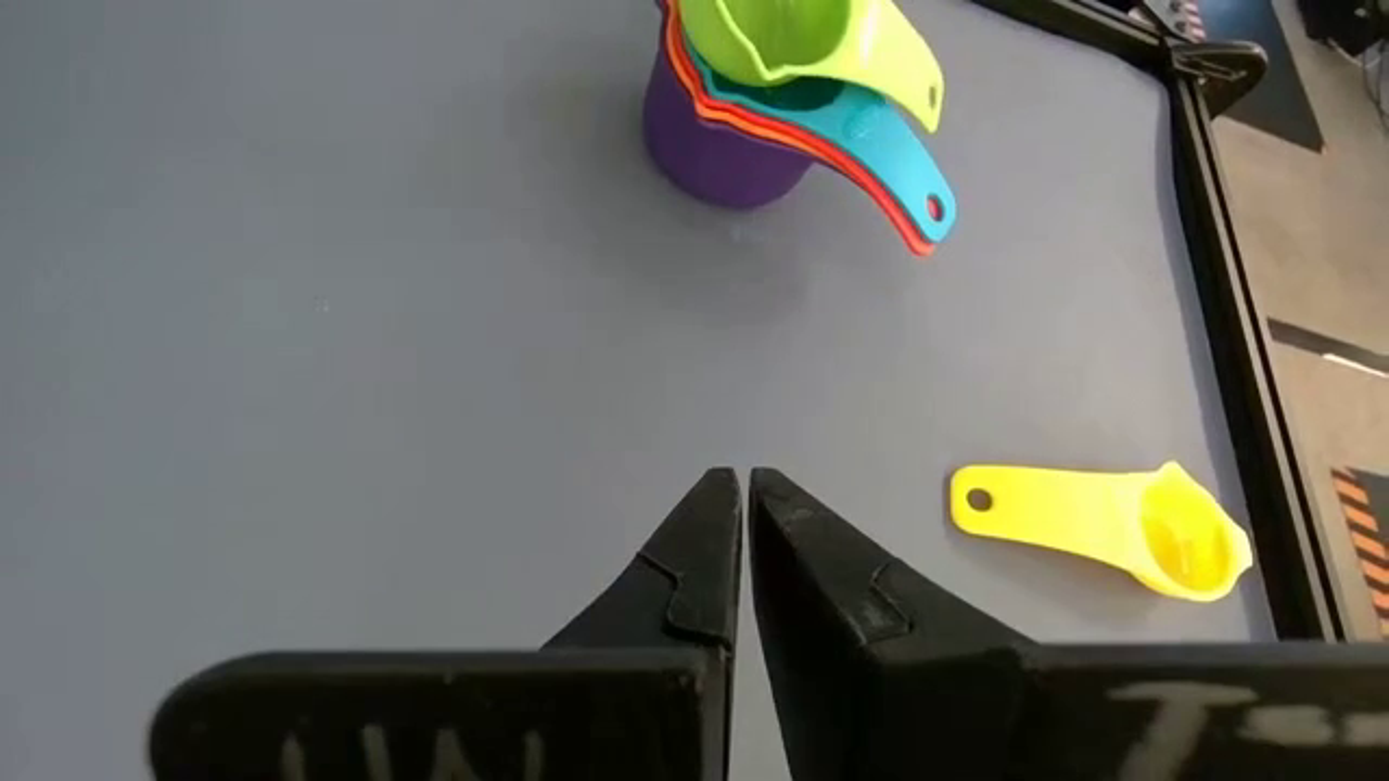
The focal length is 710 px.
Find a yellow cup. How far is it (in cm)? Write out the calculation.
Location: (1107, 521)
Edges: (969, 465), (1253, 554)
Span in the image = √((1253 - 969)² + (554 - 465)²) = 298 px
Actual span ≈ 13.0 cm
Depth = focal length · actual span / span in the image = 710 · 13.0 / 298 = 31.0 cm
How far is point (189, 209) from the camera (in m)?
0.24
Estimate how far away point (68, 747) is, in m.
0.18
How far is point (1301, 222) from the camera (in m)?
2.03
